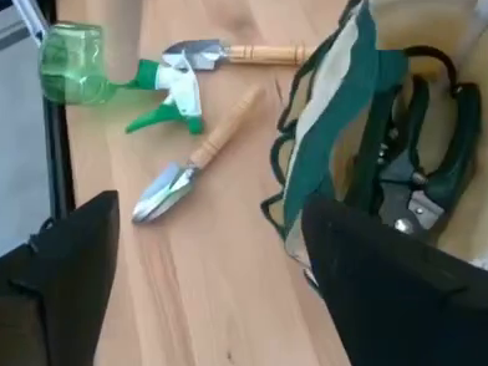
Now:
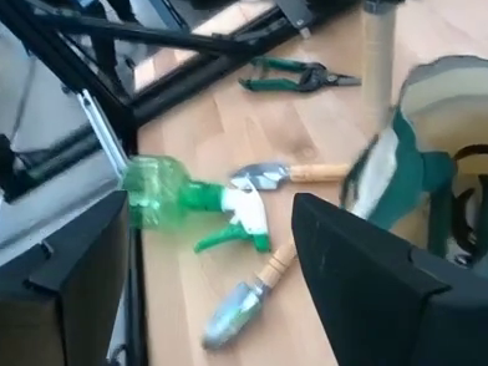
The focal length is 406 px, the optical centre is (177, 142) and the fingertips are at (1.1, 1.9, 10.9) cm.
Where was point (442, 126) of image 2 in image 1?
[401, 24]
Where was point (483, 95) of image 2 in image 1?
out of view
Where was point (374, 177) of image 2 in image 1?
[328, 75]
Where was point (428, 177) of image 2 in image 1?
[381, 78]
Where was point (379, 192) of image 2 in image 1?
[331, 92]
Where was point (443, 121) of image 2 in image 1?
[404, 19]
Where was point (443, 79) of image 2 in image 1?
out of view
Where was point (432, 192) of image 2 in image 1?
[376, 91]
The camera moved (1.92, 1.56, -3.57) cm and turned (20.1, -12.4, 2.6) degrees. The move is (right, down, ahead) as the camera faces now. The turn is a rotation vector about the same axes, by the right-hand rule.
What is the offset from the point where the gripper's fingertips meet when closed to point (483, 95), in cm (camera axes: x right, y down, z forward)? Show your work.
Same point in image 1: out of view, so can't triangulate
Depth: about 25.6 cm
Right of the camera: about 19.6 cm
Down from the camera: about -3.0 cm
From the fingertips = (right, down, depth) - fingertips = (19.6, -3.0, 25.6) - (1.1, 1.9, 10.9) = (18.5, -4.9, 14.7) cm
Between the fingers? no
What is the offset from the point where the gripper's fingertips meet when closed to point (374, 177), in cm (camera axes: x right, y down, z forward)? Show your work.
Same point in image 1: (328, 75)
Lens distortion: small
Corrected for the turn = (328, 75) rotated by (-20.1, 12.4, -2.6) degrees = (439, 210)
Disparity in x = 439 - 374 = 65 px
Pixels from centre = 439 - 177 = 262 px
Depth = (focal length * move right - pixels from centre * move ahead) / disparity = (406 * 1.92 - 262 * (-3.57)) / 65 = (779.52 - (-935.34)) / 65 = 1714.86 / 65 = 26.4 cm
Right of the camera = (x - centre x) * depth / focal length = (374 - 177) * 26.4 / 406 = 12.8 cm
Down from the camera = (y - centre y) * depth / focal length = (177 - 142) * 26.4 / 406 = 2.3 cm
From the fingertips = (right, down, depth) - fingertips = (12.8, 2.3, 26.4) - (1.1, 1.9, 10.9) = (11.7, 0.4, 15.5) cm
Between the fingers? no
